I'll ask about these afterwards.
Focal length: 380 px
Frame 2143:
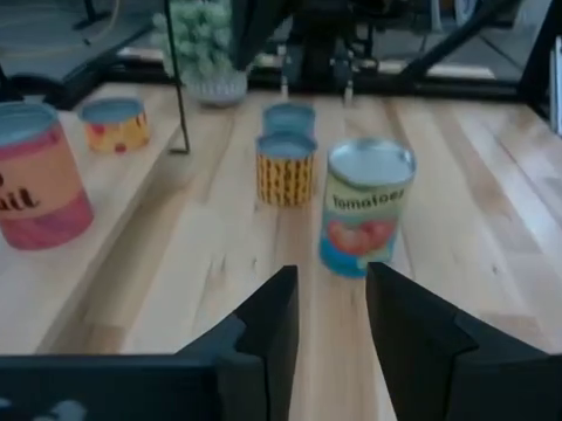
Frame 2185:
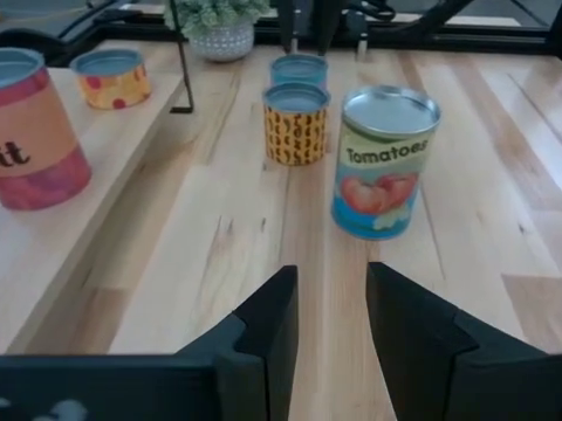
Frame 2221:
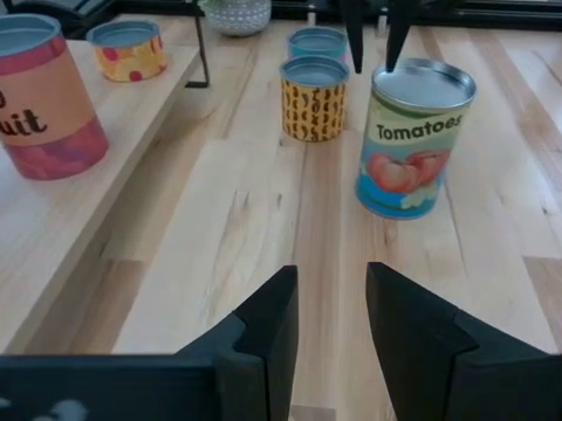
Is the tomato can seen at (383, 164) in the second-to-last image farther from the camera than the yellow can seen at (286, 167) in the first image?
No
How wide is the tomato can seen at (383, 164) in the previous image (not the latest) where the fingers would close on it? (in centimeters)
About 6.0 cm
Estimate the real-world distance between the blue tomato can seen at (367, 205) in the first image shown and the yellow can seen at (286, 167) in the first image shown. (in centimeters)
About 11.6 cm
